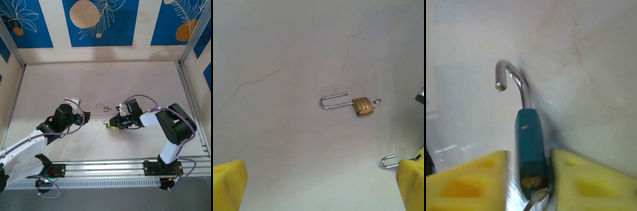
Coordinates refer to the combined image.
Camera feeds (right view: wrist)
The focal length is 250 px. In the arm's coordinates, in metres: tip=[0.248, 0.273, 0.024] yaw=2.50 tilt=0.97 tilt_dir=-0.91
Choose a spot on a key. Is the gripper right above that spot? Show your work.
Key: pixel (529, 141)
Spot straight below the gripper: (558, 151)
Error right in the picture ≈ 0.002 m
Error up in the picture ≈ 0.010 m
Picture right, in the arm's axes = (cos(yaw), sin(yaw)) = (cos(2.50), sin(2.50)) = (-0.801, 0.598)
Picture up, in the arm's axes = (-sin(yaw), cos(yaw)) = (-0.598, -0.801)
Move = error right * picture right + error up * picture up = 0.002 * (-0.801, 0.598) + 0.010 * (-0.598, -0.801) = (-0.008, -0.007) m
New position = tip + move = (0.248, 0.273) + (-0.008, -0.007) = (0.240, 0.266) m
Length of the move = sqrt((-0.008)^2 + (-0.007)^2) = 0.011 m
Lined up (within 0.02 m)? 0.011 < 0.02, so yes
